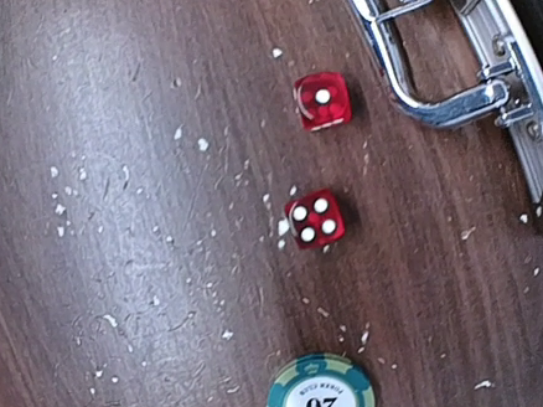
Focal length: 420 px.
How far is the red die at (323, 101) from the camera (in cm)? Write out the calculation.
Real size ≈ 1.6 cm
Edge pixels: (316, 74), (329, 125)
Apparent size = √((329 − 316)² + (125 − 74)²) = 53 px
Distance from the camera = focal length × real size ÷ apparent size = 420 × 1.6 ÷ 53 = 12.7 cm
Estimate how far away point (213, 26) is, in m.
0.14
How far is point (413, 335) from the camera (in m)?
0.15
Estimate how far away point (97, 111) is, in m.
0.14
